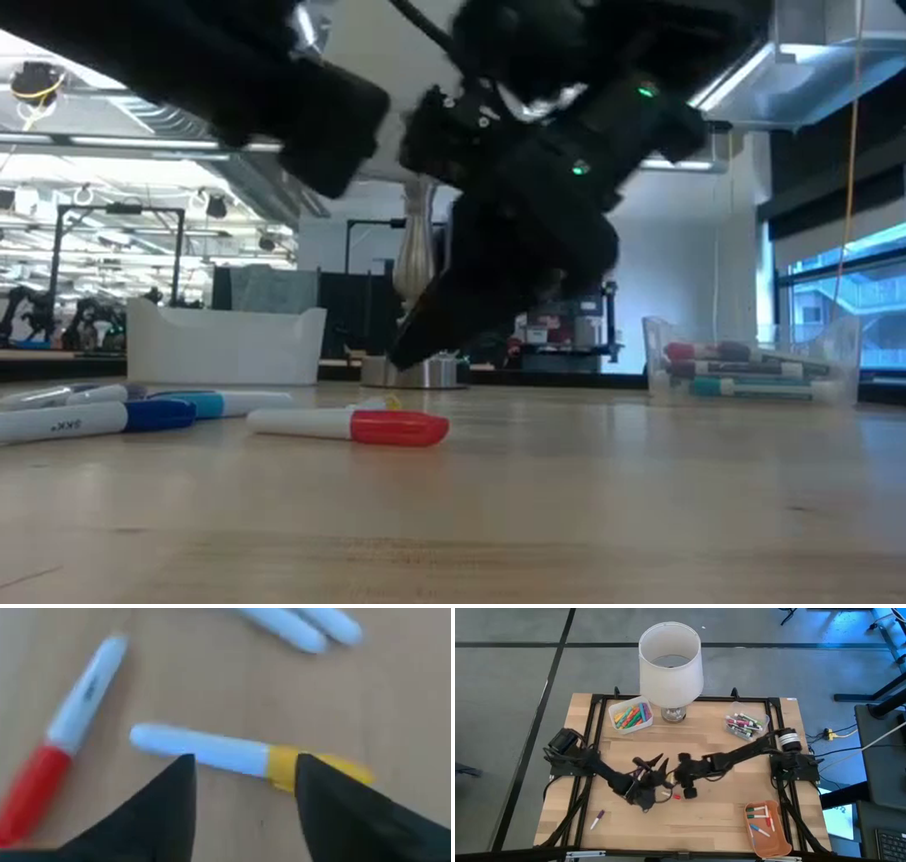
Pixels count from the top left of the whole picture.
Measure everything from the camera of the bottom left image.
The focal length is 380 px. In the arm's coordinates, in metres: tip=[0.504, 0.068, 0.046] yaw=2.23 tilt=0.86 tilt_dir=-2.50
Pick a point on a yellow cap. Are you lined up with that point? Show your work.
Yellow cap: at (283, 767)
Where the gripper would land if lowered straight down: (231, 807)
Error right in the image ≈ 0.019 m
Error up in the image ≈ 0.011 m
Image right, in the arm's axes = (cos(yaw), sin(yaw)) = (cos(2.23), sin(2.23)) = (-0.612, 0.790)
Image up, in the arm's axes = (-sin(yaw), cos(yaw)) = (-0.790, -0.612)
Move = error right × image right + error up × image up = 0.019 × (-0.612, 0.790) + 0.011 × (-0.790, -0.612) = (-0.020, 0.008) m
Goal = tip + move = (0.504, 0.068) + (-0.020, 0.008) = (0.484, 0.076) m
Distance to move = √((-0.020)² + 0.008²) = 0.022 m
Lined up (within 0.02 m)? 0.022 ≥ 0.02, so no
